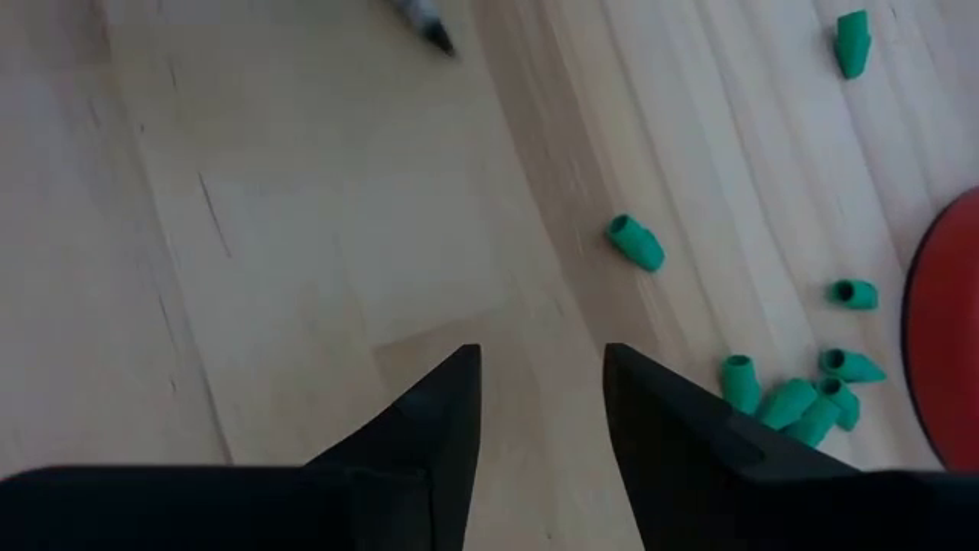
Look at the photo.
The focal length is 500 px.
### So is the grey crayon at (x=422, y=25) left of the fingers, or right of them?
left

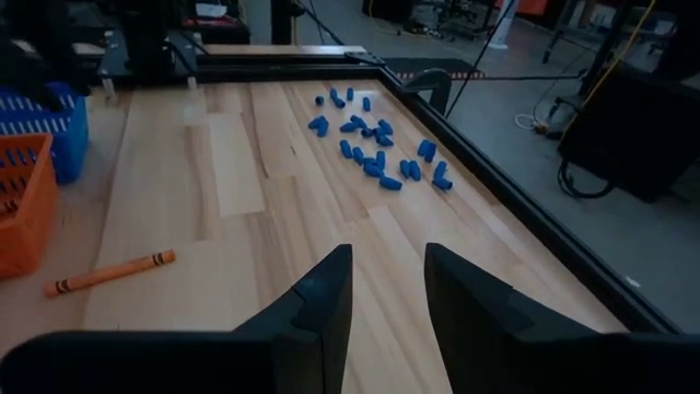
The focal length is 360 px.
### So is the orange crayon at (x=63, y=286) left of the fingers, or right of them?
left

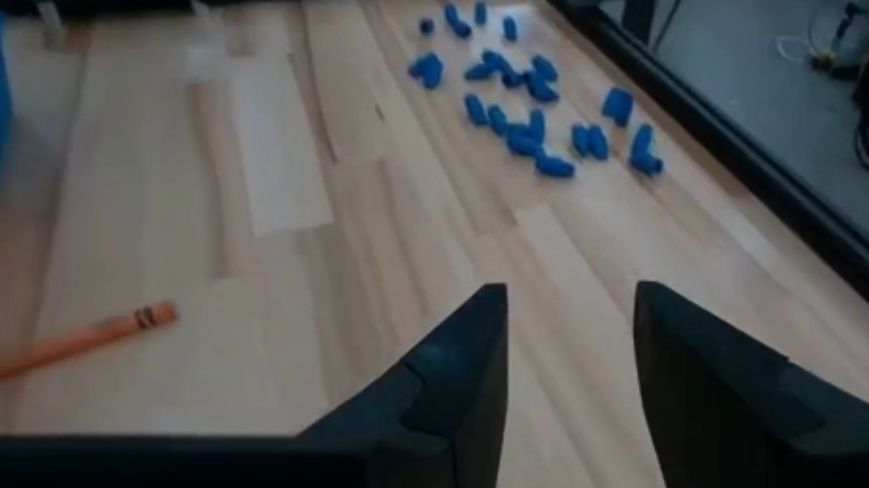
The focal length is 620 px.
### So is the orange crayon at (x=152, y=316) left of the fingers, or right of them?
left

